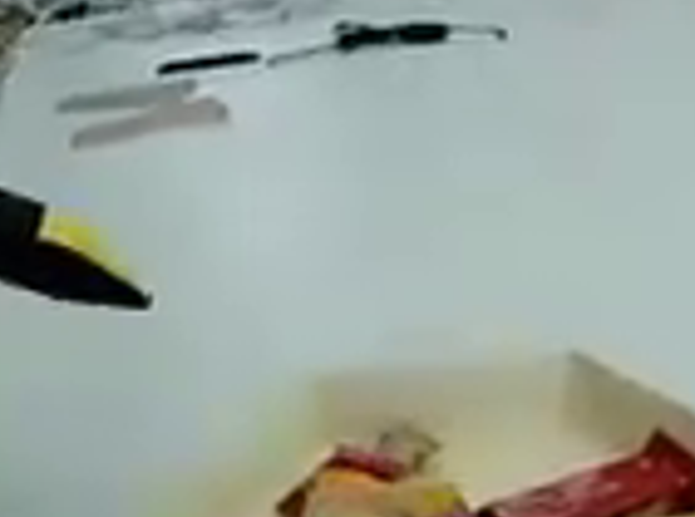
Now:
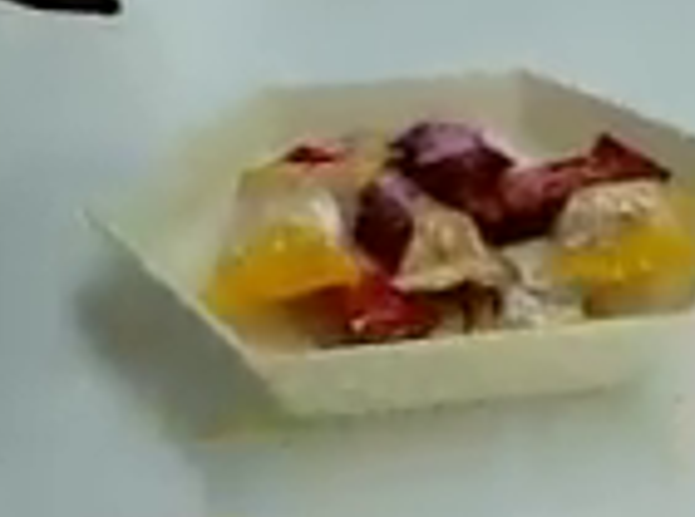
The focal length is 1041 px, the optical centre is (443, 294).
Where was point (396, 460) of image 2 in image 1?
out of view
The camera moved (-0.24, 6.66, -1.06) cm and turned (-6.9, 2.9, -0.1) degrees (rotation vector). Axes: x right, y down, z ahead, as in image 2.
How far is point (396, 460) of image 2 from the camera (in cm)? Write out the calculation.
Match in image 1: out of view, so can't triangulate
Depth ≈ 27.1 cm
